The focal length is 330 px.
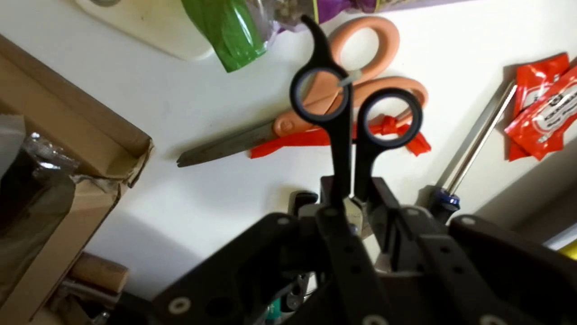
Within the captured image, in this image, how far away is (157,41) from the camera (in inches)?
8.65

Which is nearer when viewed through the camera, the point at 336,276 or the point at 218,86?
the point at 336,276

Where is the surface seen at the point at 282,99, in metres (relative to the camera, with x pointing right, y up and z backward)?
(-0.006, 0.047, -0.243)

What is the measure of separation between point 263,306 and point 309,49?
174mm

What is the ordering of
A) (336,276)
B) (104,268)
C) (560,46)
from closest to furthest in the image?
(336,276) → (560,46) → (104,268)

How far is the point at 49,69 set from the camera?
0.231m

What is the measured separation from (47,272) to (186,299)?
0.186 metres

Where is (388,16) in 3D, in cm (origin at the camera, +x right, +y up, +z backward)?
(6.3, 9.5, -21.5)

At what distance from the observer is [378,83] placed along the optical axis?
230mm

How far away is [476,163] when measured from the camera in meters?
0.267

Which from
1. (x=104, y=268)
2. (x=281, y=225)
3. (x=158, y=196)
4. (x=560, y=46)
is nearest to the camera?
(x=281, y=225)

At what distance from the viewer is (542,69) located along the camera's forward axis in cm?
22.0

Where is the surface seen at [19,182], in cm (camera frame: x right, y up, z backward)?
(-17.5, -1.2, -21.3)

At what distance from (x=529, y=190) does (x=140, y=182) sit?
321 millimetres

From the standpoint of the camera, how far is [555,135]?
0.801 feet

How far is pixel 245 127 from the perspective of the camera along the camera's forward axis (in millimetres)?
253

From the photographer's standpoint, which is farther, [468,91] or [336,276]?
[468,91]

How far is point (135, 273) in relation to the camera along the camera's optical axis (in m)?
0.316

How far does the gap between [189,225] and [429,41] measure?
0.238m

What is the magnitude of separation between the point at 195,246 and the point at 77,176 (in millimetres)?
120

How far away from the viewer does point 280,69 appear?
0.233 meters

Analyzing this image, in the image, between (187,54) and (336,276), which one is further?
(187,54)

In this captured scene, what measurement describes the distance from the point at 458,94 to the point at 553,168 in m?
0.105
